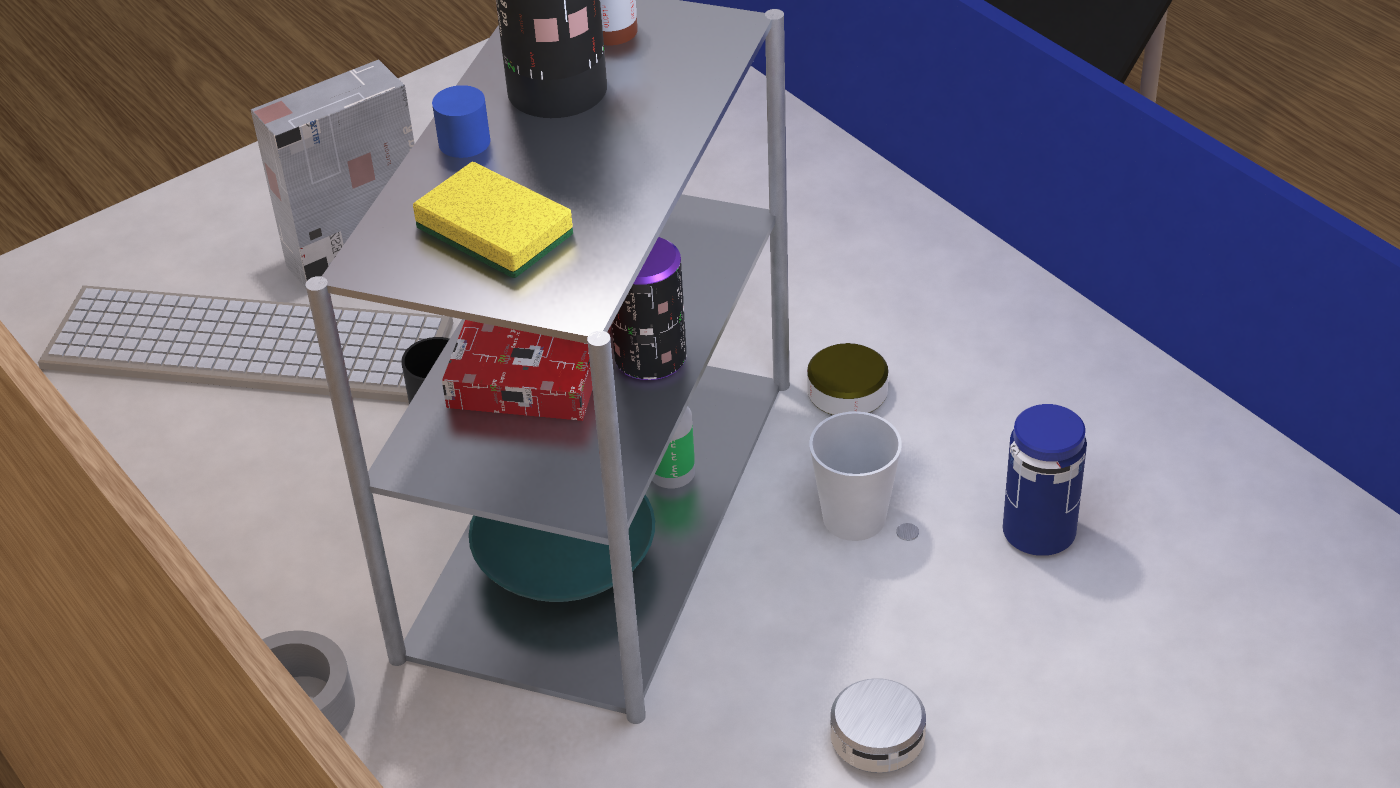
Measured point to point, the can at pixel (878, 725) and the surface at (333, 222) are 2.9 feet apart.
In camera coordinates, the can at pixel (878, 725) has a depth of 6.1 feet.
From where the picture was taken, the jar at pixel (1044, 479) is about 6.5 feet away.
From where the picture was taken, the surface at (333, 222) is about 7.7 feet away.
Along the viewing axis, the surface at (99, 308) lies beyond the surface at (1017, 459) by 1.2 feet.
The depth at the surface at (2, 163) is 12.5 feet.
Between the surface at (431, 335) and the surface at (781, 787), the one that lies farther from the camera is the surface at (431, 335).
